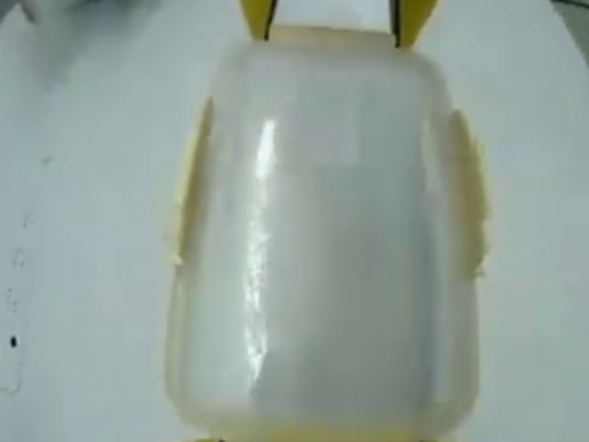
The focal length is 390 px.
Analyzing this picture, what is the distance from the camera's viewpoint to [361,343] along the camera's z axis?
162 millimetres

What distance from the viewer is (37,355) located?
0.281 metres

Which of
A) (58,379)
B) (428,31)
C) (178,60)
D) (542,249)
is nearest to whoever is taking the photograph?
(542,249)

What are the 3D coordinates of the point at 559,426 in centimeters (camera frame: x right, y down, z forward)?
(17.4, 13.1, 18.0)

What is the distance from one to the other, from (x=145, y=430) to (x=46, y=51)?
630 mm

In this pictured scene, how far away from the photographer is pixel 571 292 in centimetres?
21.4

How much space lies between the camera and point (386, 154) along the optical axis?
0.649 feet

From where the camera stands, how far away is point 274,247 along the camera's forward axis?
0.604ft

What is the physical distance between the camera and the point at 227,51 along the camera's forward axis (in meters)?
0.380

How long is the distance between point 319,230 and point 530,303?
0.158m

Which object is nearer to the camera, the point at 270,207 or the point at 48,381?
the point at 270,207

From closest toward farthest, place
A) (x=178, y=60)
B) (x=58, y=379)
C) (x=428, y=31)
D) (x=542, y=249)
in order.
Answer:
(x=542, y=249) → (x=58, y=379) → (x=428, y=31) → (x=178, y=60)

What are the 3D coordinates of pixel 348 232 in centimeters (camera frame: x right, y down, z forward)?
(2.6, 0.6, 18.4)

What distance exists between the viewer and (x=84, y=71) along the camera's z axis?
442 millimetres

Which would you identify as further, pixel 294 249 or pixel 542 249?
pixel 542 249

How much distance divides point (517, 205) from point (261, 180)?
187 mm

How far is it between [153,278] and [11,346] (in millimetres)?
191

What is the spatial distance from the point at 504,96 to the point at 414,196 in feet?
0.621

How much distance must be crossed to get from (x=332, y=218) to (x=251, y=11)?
0.110m

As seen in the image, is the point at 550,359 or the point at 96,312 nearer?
the point at 550,359

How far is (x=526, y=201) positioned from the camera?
0.249 m

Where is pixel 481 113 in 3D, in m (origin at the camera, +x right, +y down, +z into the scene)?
(0.155, -0.095, 0.288)

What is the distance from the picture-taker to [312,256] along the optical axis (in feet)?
0.593
